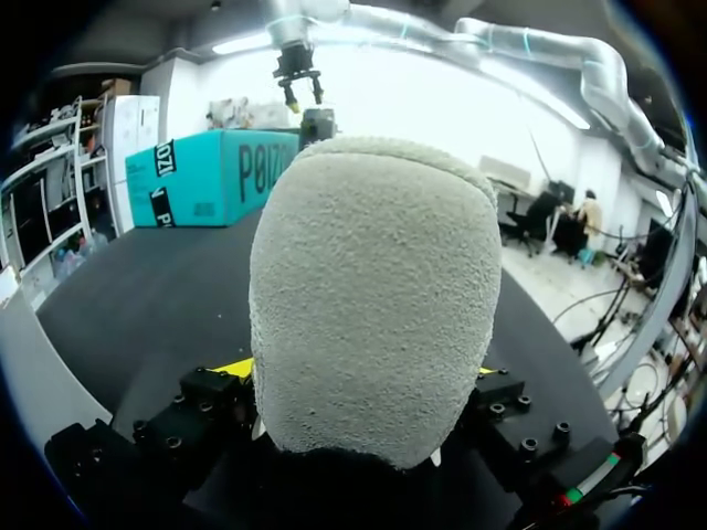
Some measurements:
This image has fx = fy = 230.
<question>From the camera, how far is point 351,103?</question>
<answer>Maybe 93.1 in.</answer>
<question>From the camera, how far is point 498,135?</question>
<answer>Maybe 98.3 in.</answer>
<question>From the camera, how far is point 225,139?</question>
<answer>Maybe 10.7 in.</answer>
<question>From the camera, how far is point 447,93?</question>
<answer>Maybe 88.6 in.</answer>
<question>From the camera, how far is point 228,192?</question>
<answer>Maybe 12.4 in.</answer>
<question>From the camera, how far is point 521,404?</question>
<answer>Maybe 2.2 in.</answer>
